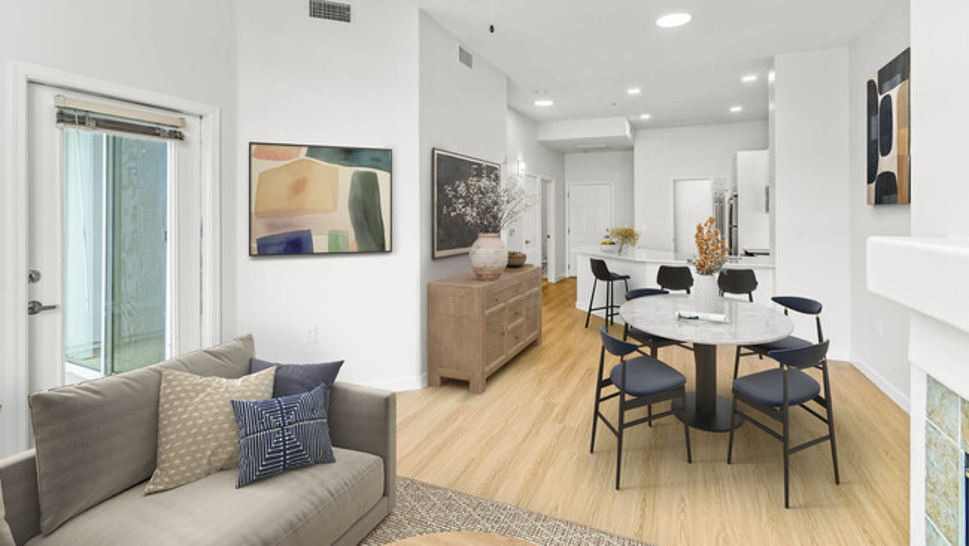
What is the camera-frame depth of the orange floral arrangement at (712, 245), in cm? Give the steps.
Edges: (711, 216), (710, 275)
Physical size across the view ≈ 36.8 cm
Size in the image = √((711 - 710)² + (275 - 216)²) = 59 px
Focal length ≈ 490 px
Distance from the camera = focal length × physical size / size in the image = 490 × 36.8 / 59 = 305.6 cm
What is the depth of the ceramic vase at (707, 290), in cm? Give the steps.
Edges: (705, 274), (705, 312)
Physical size across the view ≈ 24.5 cm
Size in the image = 312 - 274 = 38 px
Distance from the camera = focal length × physical size / size in the image = 490 × 24.5 / 38 = 315.9 cm
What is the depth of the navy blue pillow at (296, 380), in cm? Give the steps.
Edges: (248, 371), (339, 373)
Physical size across the view ≈ 38.5 cm
Size in the image = √((339 - 248)² + (373 - 371)²) = 91 px
Distance from the camera = focal length × physical size / size in the image = 490 × 38.5 / 91 = 207.3 cm
